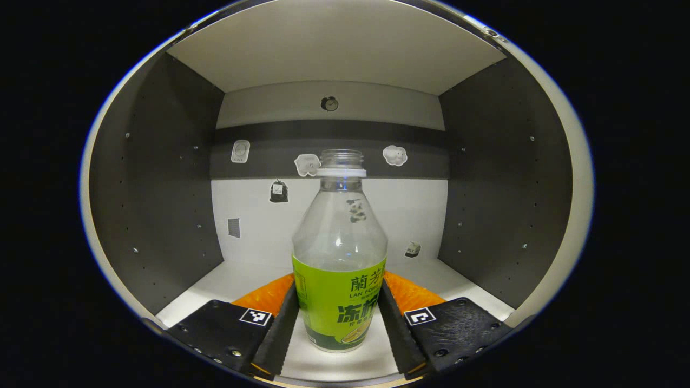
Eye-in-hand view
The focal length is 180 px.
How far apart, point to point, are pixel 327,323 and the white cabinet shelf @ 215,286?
258 mm
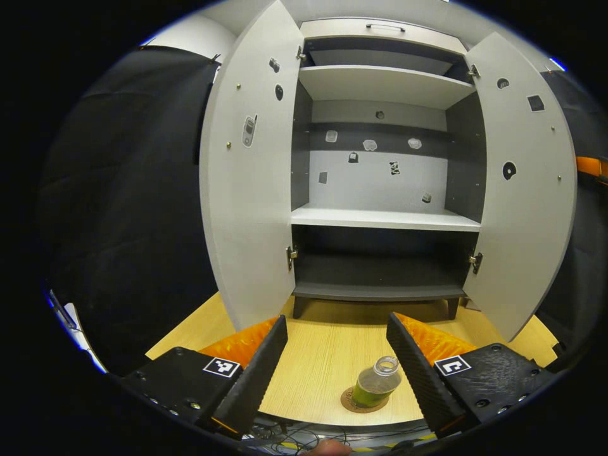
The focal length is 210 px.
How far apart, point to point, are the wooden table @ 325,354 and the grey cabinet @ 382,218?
395 mm
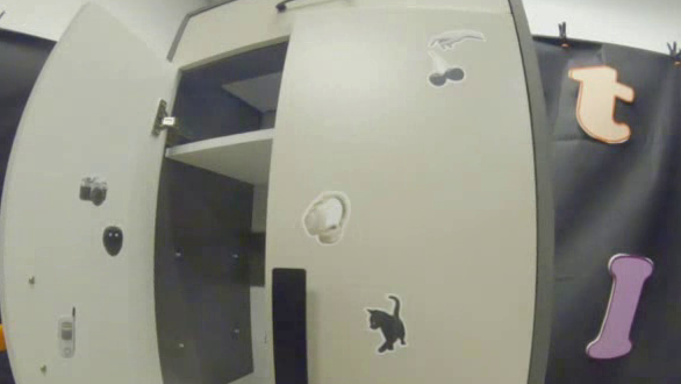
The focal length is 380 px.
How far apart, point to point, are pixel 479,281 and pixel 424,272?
53 mm
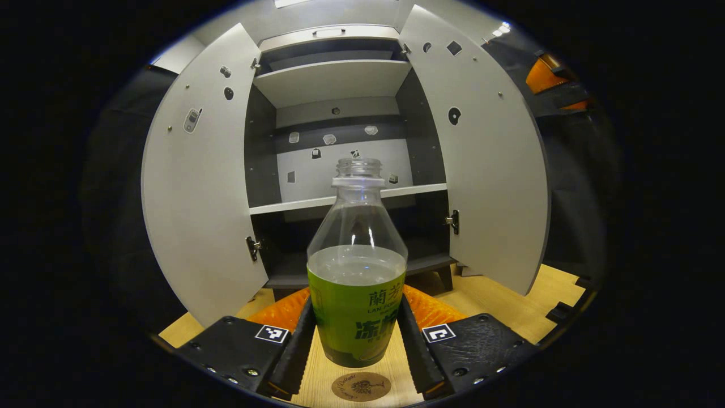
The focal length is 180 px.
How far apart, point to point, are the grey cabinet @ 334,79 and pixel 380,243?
633 mm
